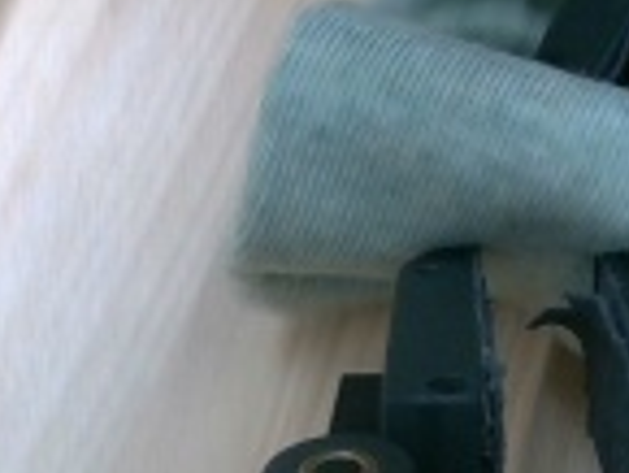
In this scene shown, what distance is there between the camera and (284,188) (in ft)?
0.316

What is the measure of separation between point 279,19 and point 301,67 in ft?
0.205

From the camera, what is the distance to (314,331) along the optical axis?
0.434 feet

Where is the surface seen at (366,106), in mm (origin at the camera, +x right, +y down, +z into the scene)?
(5, -12, 90)

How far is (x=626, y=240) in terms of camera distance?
0.087 meters

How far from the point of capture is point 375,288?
0.388 feet

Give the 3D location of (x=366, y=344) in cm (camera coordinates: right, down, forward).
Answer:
(0.7, 1.5, 12.9)

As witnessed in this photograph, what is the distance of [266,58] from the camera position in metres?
0.149

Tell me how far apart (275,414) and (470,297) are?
0.049 m

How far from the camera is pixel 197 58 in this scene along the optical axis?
0.150 m

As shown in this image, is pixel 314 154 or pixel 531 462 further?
pixel 531 462

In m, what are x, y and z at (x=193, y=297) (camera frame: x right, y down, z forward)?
(-0.016, 0.009, 0.136)

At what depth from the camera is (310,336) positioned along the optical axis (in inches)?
5.20

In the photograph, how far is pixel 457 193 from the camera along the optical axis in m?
0.091

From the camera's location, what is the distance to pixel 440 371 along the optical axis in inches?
3.06

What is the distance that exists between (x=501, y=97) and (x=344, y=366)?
0.054 meters

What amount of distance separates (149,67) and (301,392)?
55 mm

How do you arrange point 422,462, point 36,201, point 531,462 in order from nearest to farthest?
point 422,462, point 531,462, point 36,201

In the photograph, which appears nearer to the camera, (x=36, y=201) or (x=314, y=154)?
(x=314, y=154)

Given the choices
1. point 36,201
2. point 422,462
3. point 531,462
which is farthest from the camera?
point 36,201

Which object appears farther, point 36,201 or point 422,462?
point 36,201

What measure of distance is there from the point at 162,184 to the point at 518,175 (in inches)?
2.71
